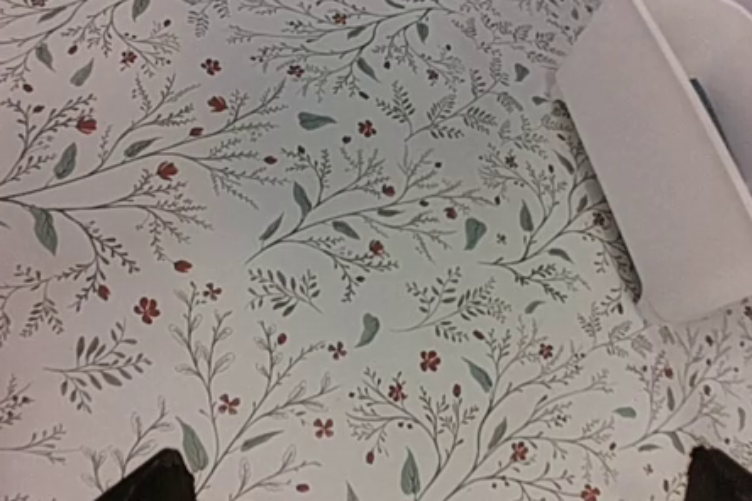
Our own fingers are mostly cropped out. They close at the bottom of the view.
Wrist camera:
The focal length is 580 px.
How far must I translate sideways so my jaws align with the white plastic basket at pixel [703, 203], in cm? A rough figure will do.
21 centimetres right
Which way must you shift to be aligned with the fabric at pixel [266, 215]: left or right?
Left
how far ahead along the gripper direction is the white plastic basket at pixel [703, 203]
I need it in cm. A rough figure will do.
32 centimetres
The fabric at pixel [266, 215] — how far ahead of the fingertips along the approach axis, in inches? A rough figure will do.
12 inches
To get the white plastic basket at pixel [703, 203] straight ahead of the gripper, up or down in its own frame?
Down
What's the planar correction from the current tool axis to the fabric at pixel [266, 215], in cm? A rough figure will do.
12 centimetres left, then 10 centimetres down
